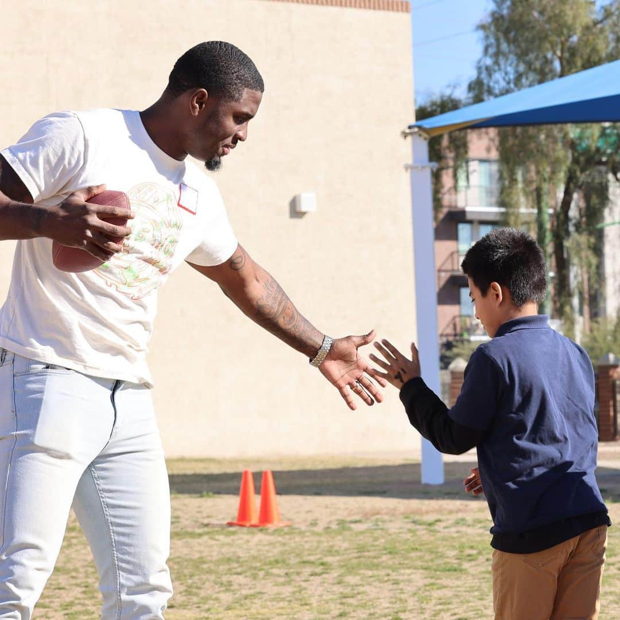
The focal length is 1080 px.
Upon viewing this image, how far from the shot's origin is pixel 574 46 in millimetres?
24844

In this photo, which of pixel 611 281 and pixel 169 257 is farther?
pixel 611 281

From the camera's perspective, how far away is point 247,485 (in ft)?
29.2

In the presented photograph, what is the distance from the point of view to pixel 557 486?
313 cm

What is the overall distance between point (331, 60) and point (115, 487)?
18.5 metres

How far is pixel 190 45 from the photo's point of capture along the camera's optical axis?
66.4 feet

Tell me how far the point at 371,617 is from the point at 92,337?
109 inches

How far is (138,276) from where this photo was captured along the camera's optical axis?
3.14 meters

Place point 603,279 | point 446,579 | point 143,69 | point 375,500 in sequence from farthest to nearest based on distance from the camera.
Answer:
point 603,279
point 143,69
point 375,500
point 446,579

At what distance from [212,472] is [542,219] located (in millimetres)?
12663

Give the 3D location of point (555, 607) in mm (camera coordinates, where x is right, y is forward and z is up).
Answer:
(727, 3205, -878)

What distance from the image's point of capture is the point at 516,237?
11.2ft

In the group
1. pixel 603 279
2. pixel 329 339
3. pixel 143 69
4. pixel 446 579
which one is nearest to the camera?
pixel 329 339

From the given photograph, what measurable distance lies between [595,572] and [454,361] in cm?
2253

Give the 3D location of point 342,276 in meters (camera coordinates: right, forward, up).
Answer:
(0.62, 20.86, 0.64)

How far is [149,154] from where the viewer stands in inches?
126

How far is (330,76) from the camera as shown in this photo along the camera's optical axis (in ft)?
68.4

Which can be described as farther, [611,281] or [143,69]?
[611,281]

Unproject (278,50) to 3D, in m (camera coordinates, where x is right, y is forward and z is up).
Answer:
(-0.59, 20.53, 4.91)

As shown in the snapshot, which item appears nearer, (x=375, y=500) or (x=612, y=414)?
(x=375, y=500)

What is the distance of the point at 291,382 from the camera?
809 inches

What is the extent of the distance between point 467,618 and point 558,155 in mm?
20021

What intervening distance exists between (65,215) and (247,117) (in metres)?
0.82
